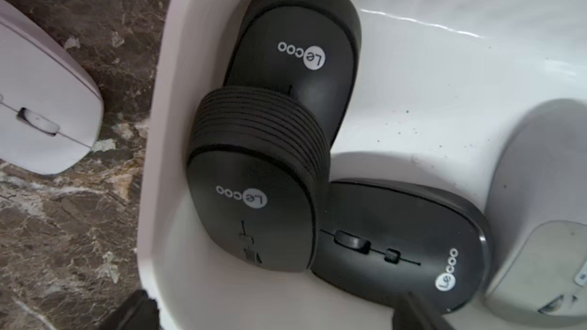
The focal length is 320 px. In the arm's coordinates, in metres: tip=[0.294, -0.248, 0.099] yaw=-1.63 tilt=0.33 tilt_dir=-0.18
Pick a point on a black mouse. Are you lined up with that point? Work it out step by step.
Black mouse: pixel (405, 235)
Going straight down, the gripper lands at: (272, 243)
Offset right in the picture ≈ 0.065 m
Offset up in the picture ≈ -0.008 m (measured parallel to the ground, though from here the point appears above the landing spot)
Picture right, in the arm's axes = (cos(yaw), sin(yaw)) = (cos(-1.63), sin(-1.63)) = (-0.059, -0.998)
Picture up, in the arm's axes = (-sin(yaw), cos(yaw)) = (0.998, -0.059)
Move = offset right × picture right + offset up × picture up = 0.065 × (-0.059, -0.998) + (-0.008) × (0.998, -0.059) = (-0.012, -0.064) m
New position = tip + move = (0.294, -0.248) + (-0.012, -0.064) = (0.282, -0.312) m
Length of the move = √((-0.012)² + (-0.064)²) = 0.065 m
Lined up (within 0.02 m)? 0.065 ≥ 0.02, so no
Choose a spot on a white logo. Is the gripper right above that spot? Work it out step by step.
White logo: pixel (252, 195)
Going straight down, the gripper lands at: (272, 243)
Offset right in the picture ≈ -0.007 m
Offset up in the picture ≈ 0.023 m
Picture right, in the arm's axes = (cos(yaw), sin(yaw)) = (cos(-1.63), sin(-1.63)) = (-0.059, -0.998)
Picture up, in the arm's axes = (-sin(yaw), cos(yaw)) = (0.998, -0.059)
Move = offset right × picture right + offset up × picture up = -0.007 × (-0.059, -0.998) + 0.023 × (0.998, -0.059) = (0.023, 0.006) m
New position = tip + move = (0.294, -0.248) + (0.023, 0.006) = (0.317, -0.242) m
Length of the move = √(0.023² + 0.006²) = 0.024 m
Lined up (within 0.02 m)? 0.024 ≥ 0.02, so no
